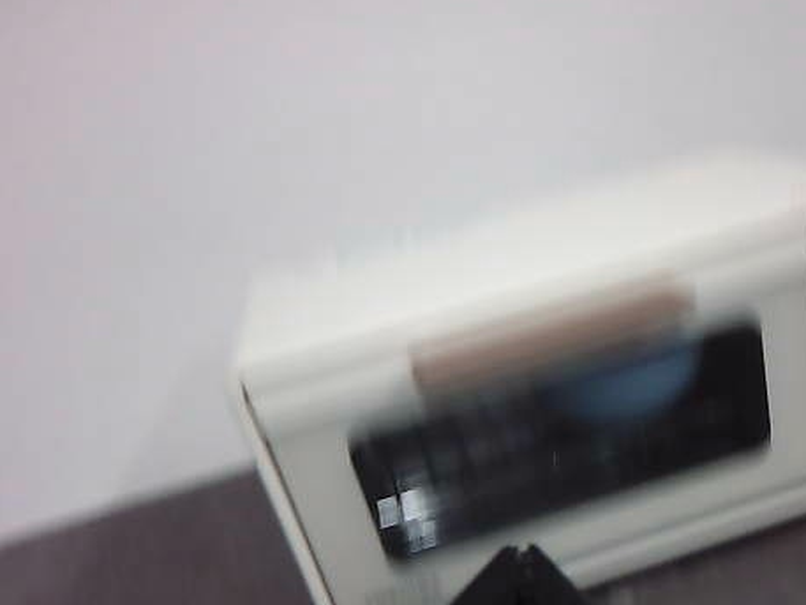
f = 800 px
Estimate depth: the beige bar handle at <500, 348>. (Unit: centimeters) 38.3
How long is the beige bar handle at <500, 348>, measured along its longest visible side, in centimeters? 14.3
